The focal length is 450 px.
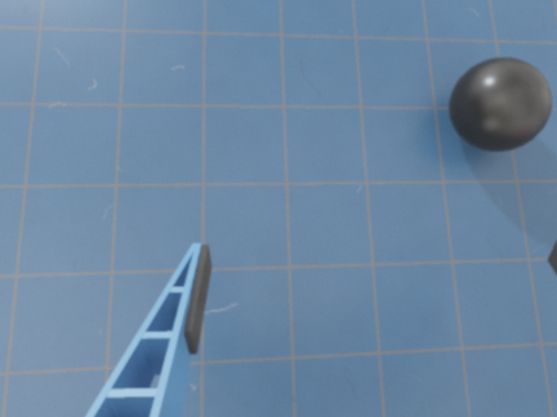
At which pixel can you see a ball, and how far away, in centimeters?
(500, 104), 16.9 centimeters

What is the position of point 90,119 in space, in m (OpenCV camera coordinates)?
(-0.079, -0.038, 0.190)

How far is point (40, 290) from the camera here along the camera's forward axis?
0.584 ft

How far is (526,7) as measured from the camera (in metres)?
0.219

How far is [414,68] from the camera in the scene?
0.682ft

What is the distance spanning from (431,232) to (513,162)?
0.053m

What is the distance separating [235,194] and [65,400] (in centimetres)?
10.0

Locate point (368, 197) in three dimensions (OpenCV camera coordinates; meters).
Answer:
(0.039, -0.005, 0.196)

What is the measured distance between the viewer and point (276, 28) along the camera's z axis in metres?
0.205

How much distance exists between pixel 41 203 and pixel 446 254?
0.558 feet

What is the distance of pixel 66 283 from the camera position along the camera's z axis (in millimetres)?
179

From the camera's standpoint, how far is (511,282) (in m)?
0.196

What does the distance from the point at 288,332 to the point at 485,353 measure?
0.273 feet

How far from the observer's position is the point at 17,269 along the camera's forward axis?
7.02 inches

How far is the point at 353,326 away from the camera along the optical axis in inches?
7.34
